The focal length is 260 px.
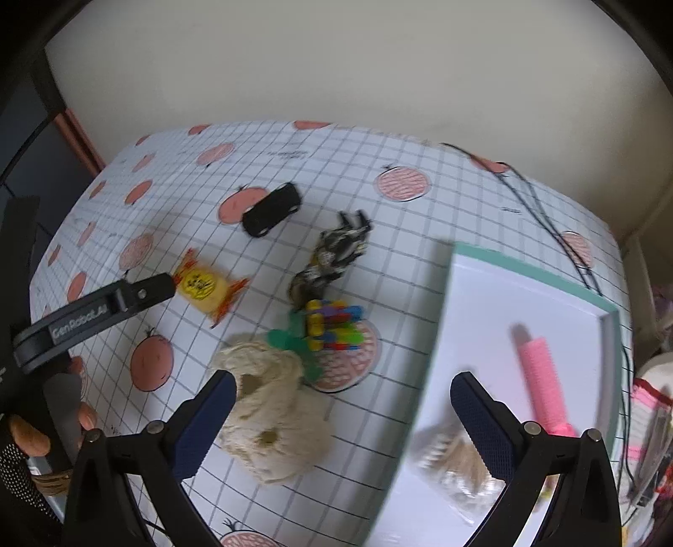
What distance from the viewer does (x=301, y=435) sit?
168mm

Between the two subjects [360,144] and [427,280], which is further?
[360,144]

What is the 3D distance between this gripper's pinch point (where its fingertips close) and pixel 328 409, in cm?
8.1

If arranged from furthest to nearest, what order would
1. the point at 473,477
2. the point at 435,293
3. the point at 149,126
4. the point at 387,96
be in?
the point at 149,126 → the point at 387,96 → the point at 435,293 → the point at 473,477

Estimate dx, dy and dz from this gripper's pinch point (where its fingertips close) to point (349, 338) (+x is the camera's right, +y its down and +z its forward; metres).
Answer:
(0.004, 0.002, 0.060)

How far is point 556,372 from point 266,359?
10.72 inches

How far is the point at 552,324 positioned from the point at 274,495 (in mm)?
310

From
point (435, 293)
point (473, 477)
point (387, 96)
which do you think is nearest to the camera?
point (473, 477)

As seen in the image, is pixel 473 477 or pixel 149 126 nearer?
pixel 473 477

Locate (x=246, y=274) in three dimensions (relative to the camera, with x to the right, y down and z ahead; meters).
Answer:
(-0.095, -0.011, 0.244)

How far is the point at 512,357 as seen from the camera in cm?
19.4

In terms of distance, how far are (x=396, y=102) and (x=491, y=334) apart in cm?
35.3

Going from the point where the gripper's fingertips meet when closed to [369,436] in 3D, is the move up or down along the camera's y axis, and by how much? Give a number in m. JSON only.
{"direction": "down", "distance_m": 0.077}

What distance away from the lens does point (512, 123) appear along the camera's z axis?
26.9 centimetres

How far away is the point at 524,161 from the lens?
30.5cm

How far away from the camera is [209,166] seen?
326mm

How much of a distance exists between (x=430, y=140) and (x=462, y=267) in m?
0.23

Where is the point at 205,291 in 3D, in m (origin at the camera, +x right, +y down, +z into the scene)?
(-0.127, 0.006, 0.217)

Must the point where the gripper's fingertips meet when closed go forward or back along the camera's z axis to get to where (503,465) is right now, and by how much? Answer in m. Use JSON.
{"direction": "back", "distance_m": 0.074}

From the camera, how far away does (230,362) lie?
0.19m

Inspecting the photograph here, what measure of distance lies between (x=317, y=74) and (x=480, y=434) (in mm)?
465

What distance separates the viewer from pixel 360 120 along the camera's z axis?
37.1 centimetres

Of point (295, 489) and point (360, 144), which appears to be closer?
point (295, 489)

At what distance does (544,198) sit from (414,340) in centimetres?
29.6

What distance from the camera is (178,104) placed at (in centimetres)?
38.5

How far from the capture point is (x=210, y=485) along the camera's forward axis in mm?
152

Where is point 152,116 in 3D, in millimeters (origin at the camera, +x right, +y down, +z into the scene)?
(-483, -431, 415)
